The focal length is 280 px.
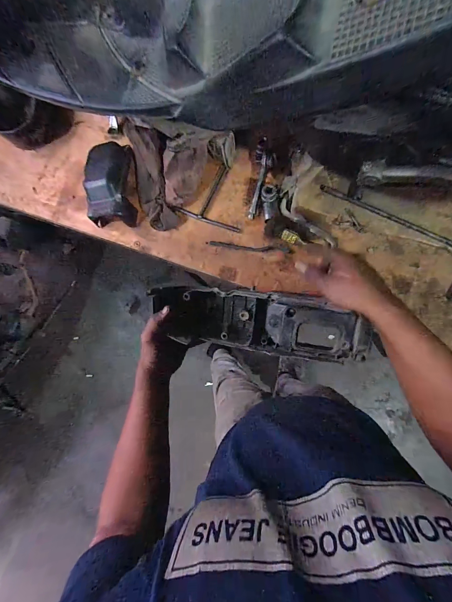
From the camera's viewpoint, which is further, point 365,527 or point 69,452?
point 69,452

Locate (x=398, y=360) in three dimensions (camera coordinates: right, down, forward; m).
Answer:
(0.220, 0.076, 0.352)

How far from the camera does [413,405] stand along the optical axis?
35.1cm

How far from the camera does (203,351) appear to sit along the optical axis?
1242 mm

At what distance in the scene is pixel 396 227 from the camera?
53.7 cm

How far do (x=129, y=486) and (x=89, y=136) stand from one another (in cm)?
72.2

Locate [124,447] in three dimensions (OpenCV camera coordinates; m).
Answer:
(-0.147, 0.212, 0.399)

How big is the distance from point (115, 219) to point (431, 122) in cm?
56.0

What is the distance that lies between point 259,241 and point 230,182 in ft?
0.509

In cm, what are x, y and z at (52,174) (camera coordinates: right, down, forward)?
(-41.6, -30.4, 65.9)

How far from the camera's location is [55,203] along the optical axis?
650mm

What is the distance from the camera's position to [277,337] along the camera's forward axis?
1.515ft

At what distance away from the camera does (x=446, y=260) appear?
0.509 meters

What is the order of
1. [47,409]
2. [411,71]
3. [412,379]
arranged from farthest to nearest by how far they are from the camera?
1. [47,409]
2. [412,379]
3. [411,71]

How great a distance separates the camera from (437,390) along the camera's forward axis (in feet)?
1.056

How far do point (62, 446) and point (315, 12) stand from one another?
224.4 cm

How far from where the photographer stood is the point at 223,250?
1.900ft

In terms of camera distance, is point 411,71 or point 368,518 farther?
point 411,71

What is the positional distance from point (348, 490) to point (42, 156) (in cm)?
85.0

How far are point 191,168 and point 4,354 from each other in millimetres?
1458

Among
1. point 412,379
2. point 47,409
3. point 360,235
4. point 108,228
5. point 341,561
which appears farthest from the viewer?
point 47,409

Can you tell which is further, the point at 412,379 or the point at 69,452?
the point at 69,452

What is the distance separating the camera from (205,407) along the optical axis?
1.163m
